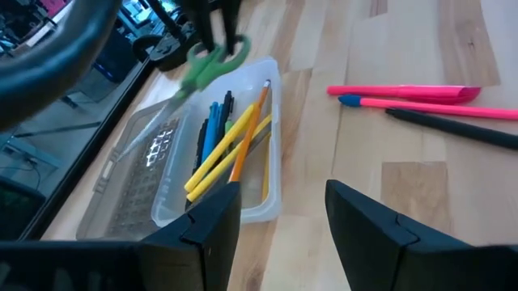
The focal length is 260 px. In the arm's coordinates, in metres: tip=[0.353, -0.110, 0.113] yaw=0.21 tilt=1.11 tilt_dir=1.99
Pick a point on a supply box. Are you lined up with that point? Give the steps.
Supply box: at (261, 212)
Where the gripper would land if lowered vertically: (341, 273)
Gap right in the image ≈ -0.050 m
Gap up in the image ≈ 0.047 m
Image right, in the arm's axes = (cos(yaw), sin(yaw)) = (cos(0.21), sin(0.21)) = (0.978, 0.208)
Image up, in the arm's axes = (-sin(yaw), cos(yaw)) = (-0.208, 0.978)
Move = gap right × image right + gap up × image up = -0.050 × (0.978, 0.208) + 0.047 × (-0.208, 0.978) = (-0.059, 0.036) m
Goal = tip + move = (0.353, -0.110) + (-0.059, 0.036) = (0.294, -0.074) m
Length of the move = √((-0.059)² + 0.036²) = 0.069 m
Lined up (within 0.02 m)? 0.069 ≥ 0.02, so no
